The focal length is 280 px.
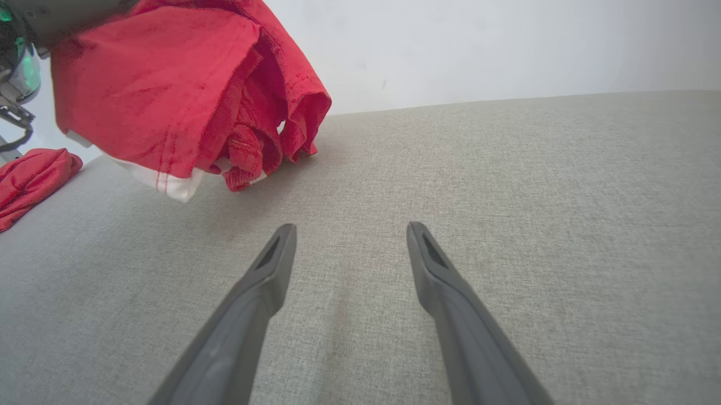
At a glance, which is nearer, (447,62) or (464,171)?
(464,171)

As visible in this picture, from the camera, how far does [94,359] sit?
17.3 centimetres

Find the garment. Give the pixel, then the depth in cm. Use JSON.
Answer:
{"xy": [168, 90], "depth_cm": 16.3}

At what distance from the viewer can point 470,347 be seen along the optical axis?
0.215 ft

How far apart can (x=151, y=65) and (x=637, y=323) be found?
30.2 cm

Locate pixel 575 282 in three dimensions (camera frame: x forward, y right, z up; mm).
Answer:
(145, 114, -31)

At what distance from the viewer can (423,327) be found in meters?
0.144

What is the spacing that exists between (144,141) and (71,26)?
2.92 inches

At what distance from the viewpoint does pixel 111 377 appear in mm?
163

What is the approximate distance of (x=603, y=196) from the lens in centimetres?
18.3

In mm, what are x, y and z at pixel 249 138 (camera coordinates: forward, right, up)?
(208, -85, 65)

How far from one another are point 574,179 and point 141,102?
294mm

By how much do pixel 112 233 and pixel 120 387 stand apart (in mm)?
170

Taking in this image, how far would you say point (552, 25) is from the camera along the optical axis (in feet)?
1.340

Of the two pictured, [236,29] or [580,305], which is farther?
[236,29]

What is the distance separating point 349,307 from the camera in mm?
160

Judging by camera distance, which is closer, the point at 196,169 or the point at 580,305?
the point at 580,305

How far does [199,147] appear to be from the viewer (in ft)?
0.564
